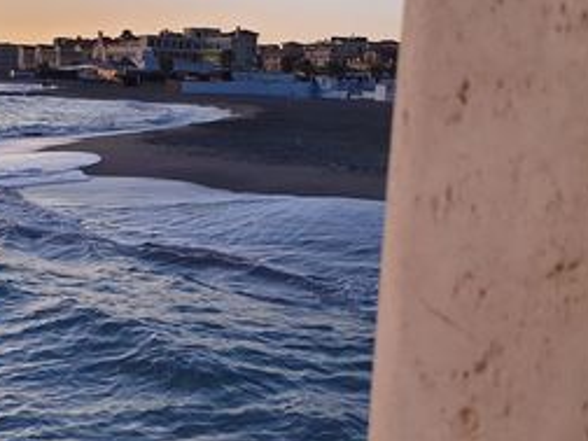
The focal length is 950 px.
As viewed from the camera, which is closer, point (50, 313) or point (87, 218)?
point (50, 313)

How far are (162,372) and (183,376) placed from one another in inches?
8.3

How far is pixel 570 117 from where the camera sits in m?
1.00

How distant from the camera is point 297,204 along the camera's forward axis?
17315 mm

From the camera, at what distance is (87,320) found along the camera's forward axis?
372 inches

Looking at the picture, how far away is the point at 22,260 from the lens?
41.0 feet

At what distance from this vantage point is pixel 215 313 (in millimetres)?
9860

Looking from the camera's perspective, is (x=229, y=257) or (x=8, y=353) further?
(x=229, y=257)

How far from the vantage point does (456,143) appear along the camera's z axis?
3.51 feet

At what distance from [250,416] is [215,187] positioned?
42.3ft

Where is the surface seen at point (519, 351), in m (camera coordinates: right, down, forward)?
(0.24, 0.14, 1.05)

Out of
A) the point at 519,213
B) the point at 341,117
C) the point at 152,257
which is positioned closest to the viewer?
the point at 519,213

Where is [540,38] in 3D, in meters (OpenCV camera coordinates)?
(0.25, -0.19, 1.01)

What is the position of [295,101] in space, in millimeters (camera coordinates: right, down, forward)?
(14, -9587, 77327)

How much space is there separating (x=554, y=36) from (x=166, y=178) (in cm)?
2087

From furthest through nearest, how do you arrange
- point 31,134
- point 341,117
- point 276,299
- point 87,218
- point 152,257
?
point 341,117, point 31,134, point 87,218, point 152,257, point 276,299

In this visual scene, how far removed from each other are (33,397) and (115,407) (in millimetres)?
730

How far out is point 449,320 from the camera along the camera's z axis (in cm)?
110

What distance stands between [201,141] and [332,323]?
23.2 metres

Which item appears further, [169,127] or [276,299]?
[169,127]

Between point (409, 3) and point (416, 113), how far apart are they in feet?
0.44

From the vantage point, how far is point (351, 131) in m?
40.0

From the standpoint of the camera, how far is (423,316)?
1.13 metres
